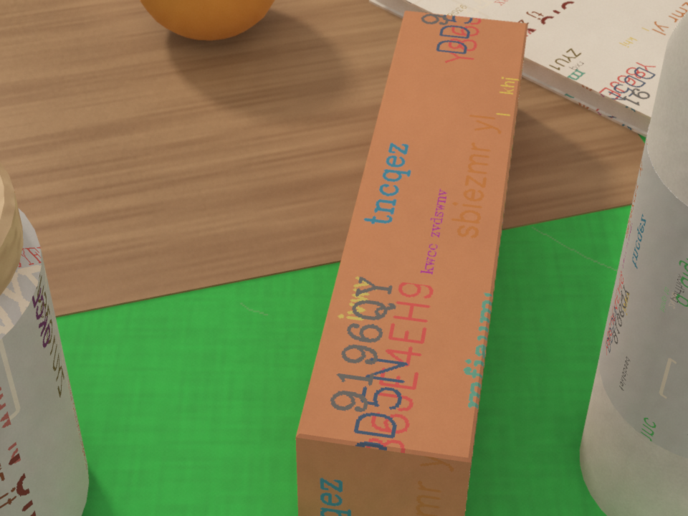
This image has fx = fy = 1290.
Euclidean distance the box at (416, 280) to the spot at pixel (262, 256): 8 centimeters
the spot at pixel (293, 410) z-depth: 38 centimeters
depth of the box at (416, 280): 37 centimeters
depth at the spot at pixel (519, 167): 46 centimeters
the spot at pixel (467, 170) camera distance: 40 centimeters
